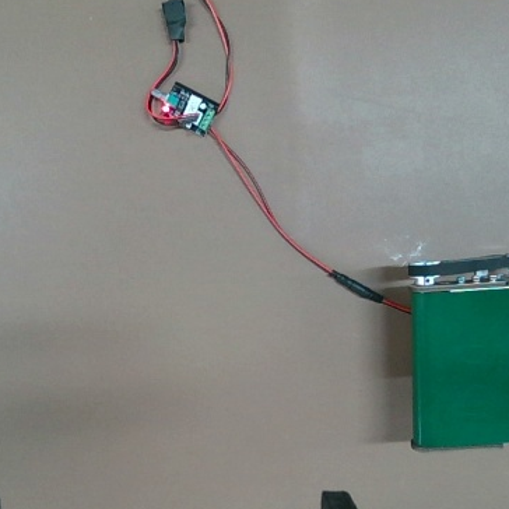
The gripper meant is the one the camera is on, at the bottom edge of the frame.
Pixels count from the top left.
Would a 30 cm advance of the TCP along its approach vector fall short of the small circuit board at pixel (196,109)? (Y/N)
Y.
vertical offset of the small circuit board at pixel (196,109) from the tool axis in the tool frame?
Up 21.6 cm.
